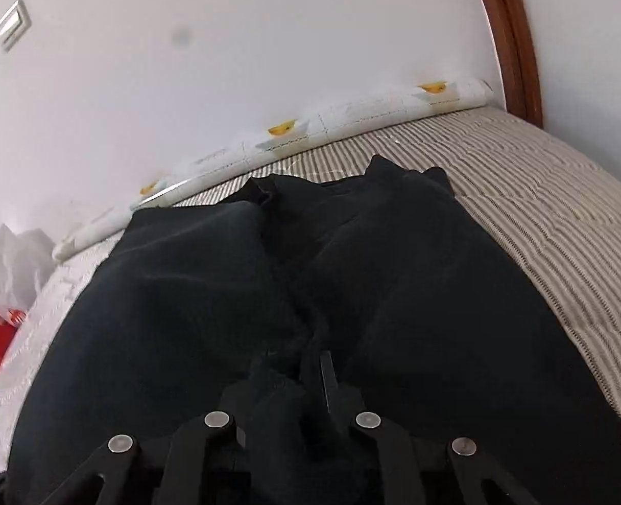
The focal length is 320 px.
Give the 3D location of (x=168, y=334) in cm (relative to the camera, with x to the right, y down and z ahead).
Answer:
(-7.4, 4.2, 14.9)

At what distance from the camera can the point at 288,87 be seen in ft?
1.430

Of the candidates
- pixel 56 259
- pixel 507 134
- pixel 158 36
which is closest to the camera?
pixel 507 134

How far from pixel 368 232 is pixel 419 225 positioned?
3.2 cm

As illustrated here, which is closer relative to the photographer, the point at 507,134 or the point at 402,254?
the point at 402,254

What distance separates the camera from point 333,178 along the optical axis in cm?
35.5

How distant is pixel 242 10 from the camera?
1.192 ft

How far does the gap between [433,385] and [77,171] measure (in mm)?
644

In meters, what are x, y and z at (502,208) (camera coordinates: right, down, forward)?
(0.159, -0.039, 0.226)

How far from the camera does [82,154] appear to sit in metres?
0.455

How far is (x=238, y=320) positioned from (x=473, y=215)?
7.73 inches

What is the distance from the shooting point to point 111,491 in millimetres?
43

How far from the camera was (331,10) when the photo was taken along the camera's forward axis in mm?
372

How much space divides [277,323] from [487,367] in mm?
102

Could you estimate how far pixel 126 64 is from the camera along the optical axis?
15.09 inches

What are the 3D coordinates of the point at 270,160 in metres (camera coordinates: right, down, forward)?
(-0.057, -0.135, 0.450)

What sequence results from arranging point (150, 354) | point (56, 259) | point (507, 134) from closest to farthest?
1. point (150, 354)
2. point (507, 134)
3. point (56, 259)

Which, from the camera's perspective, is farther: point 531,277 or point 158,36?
point 158,36

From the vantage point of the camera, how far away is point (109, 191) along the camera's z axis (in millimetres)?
501

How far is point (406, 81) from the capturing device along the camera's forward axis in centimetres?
43.4

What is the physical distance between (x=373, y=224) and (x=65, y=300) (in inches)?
18.55

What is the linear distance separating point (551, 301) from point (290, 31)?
1.516 feet

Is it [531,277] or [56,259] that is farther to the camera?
[56,259]
